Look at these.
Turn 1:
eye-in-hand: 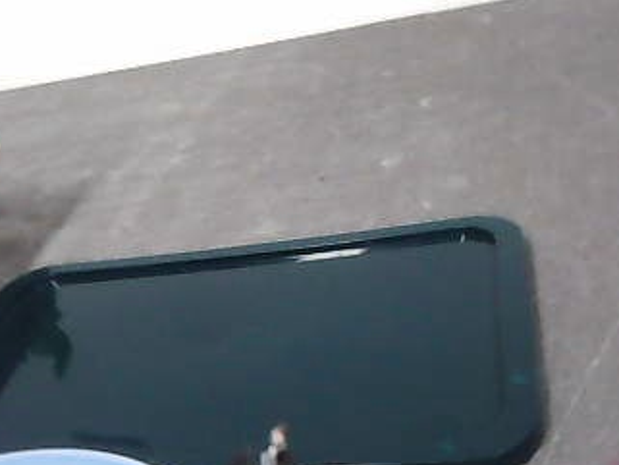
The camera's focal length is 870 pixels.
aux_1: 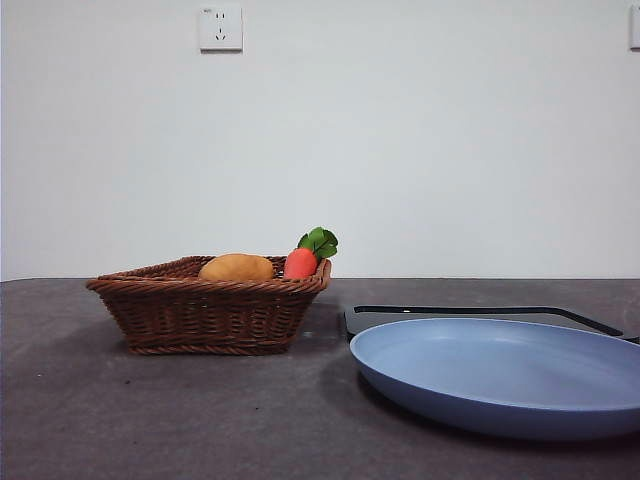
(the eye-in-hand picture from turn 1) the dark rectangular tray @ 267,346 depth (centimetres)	37
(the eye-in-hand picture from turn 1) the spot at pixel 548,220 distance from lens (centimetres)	41
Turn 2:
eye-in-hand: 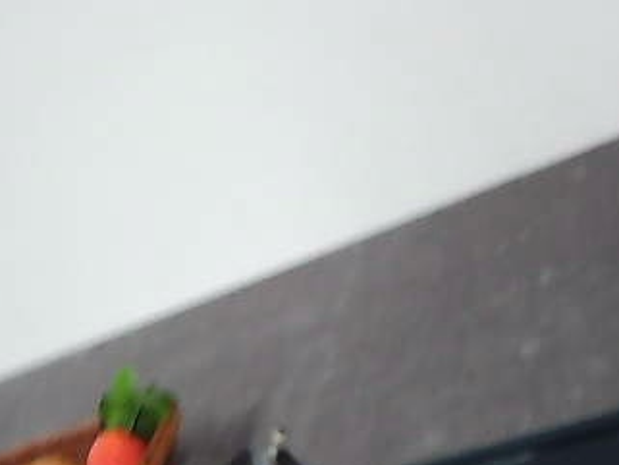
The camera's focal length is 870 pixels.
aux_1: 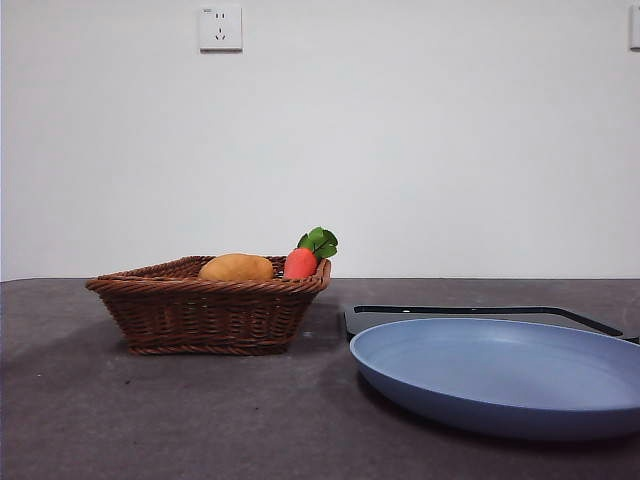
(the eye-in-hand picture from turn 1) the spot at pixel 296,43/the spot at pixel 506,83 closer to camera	spot at pixel 506,83
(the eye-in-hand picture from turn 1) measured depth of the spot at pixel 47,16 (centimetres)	78
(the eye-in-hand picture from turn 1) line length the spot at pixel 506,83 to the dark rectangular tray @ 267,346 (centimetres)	28
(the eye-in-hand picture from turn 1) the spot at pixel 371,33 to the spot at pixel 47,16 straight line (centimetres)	29
